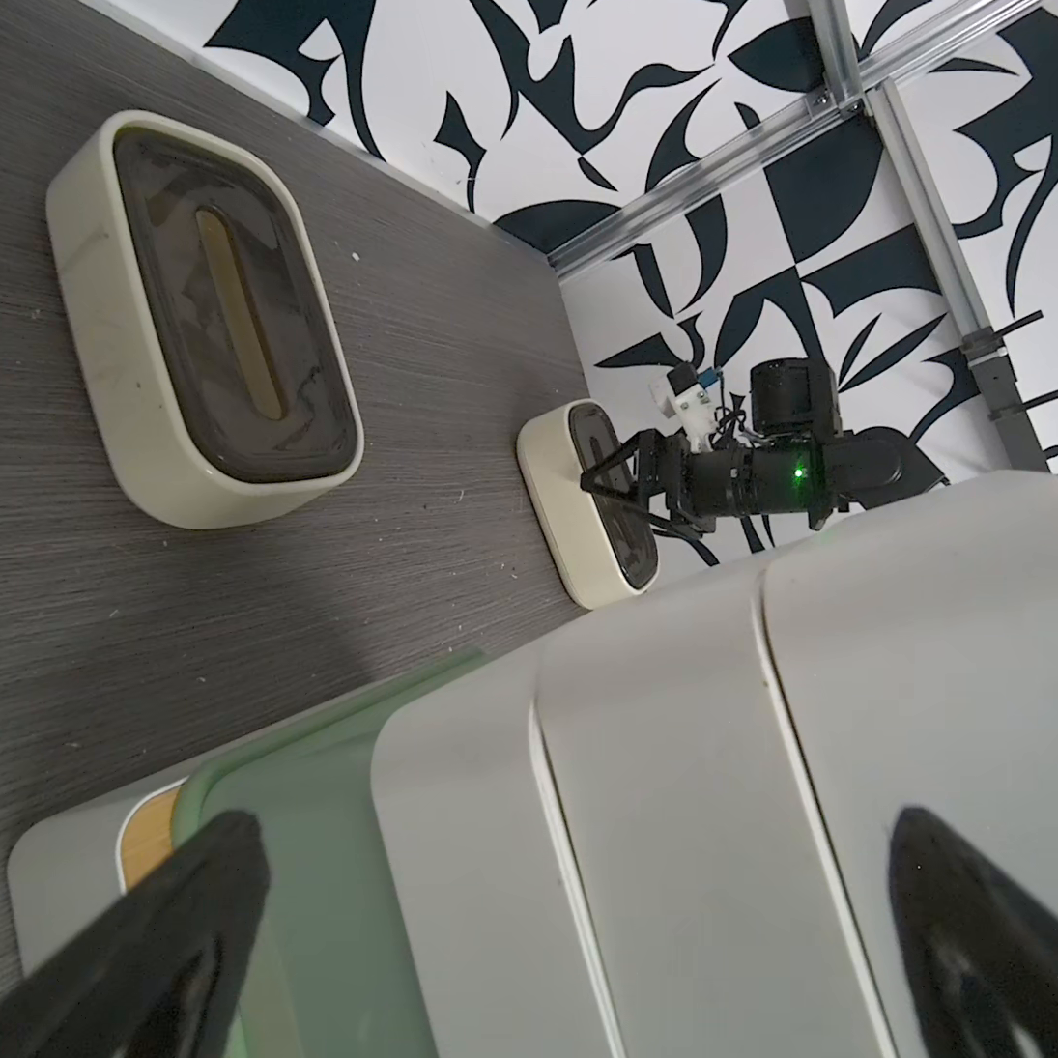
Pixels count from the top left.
[request] Compute the real length of the dark lid at column 237, row 309. Report lengths in mm. A rough figure will do.
[reply] That's around 183 millimeters.
[request] Find the depth of the dark lid at column 237, row 309. Report lengths in mm. A rough figure will do.
[reply] 351 millimeters, roughly.
